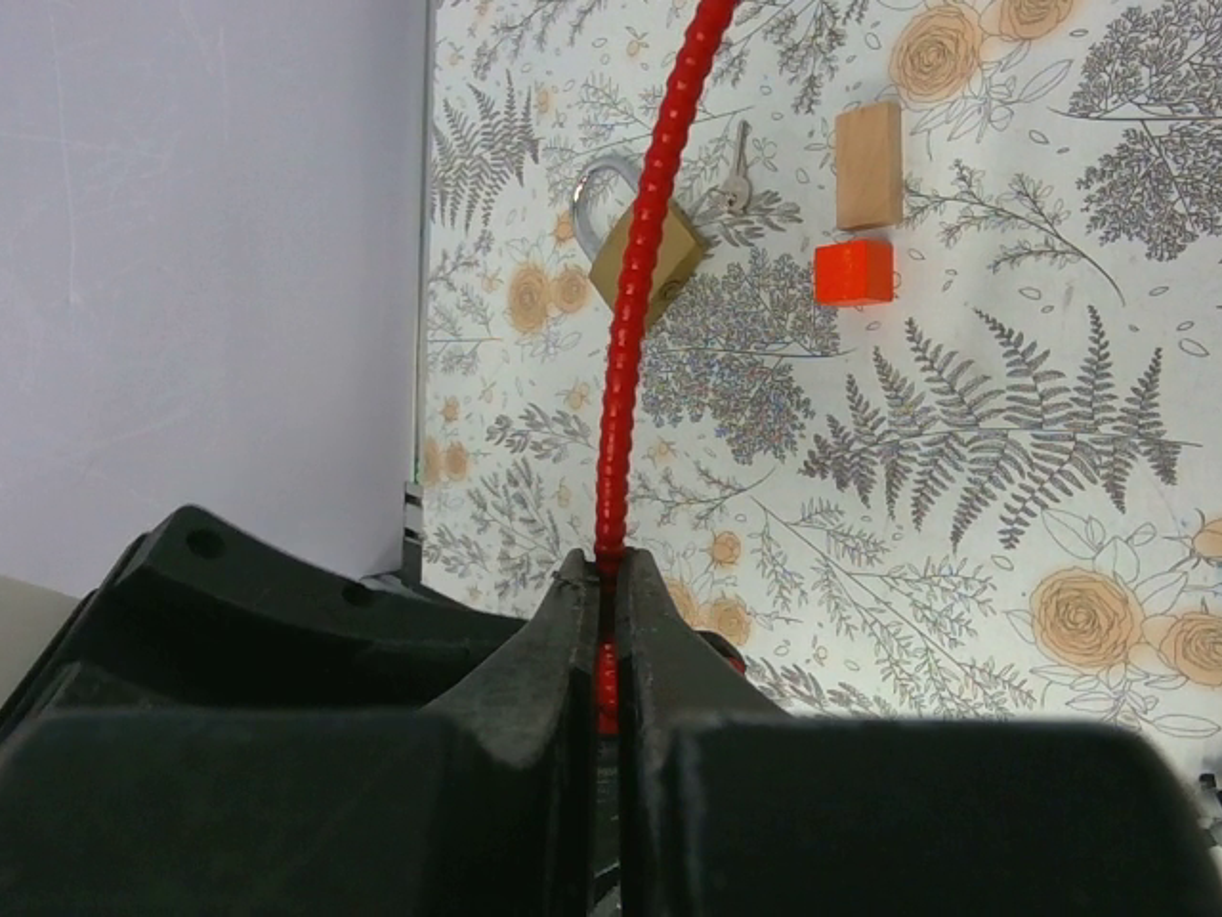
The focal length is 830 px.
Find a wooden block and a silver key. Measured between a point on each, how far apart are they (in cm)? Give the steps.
Wooden block: pixel (867, 125), depth ≈ 35.2 cm
Silver key: pixel (734, 190), depth ≈ 41.8 cm
Gap in the image plane ≈ 4.8 cm
Depth gap = 41.8 − 35.2 = 6.6 cm
Distance = √(gap in the image plane² + depth gap²) = √(4.8² + 6.6²) = 8.2 cm
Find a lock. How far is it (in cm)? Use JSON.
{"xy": [682, 247], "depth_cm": 42.7}
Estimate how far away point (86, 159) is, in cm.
53.0
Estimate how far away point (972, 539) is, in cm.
34.8
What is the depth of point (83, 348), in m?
0.548
